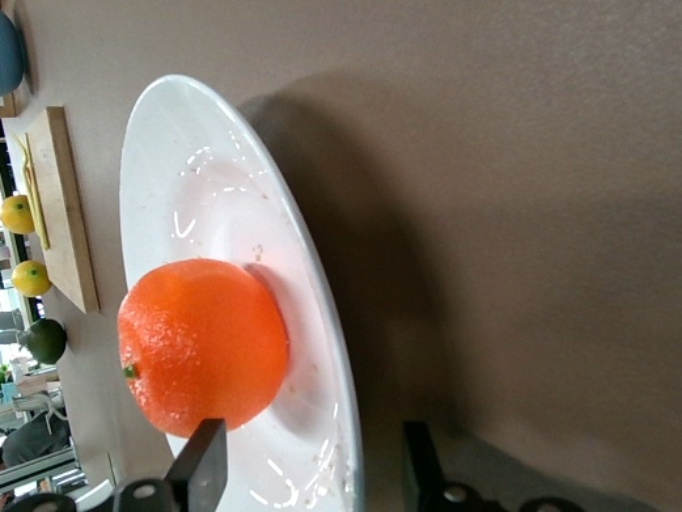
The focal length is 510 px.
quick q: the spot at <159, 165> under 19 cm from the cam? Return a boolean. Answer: False
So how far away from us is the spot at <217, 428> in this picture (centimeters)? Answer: It's roughly 15.0 cm from the lens.
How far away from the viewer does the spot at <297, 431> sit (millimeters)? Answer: The camera is 224 mm from the spot at <297, 431>.
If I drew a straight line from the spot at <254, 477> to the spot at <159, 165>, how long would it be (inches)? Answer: Around 6.3 in, point to point.
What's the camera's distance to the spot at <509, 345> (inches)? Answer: The spot at <509, 345> sits about 5.2 in away.
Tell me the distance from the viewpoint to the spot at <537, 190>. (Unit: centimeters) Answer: Somewhere near 11.7 cm.
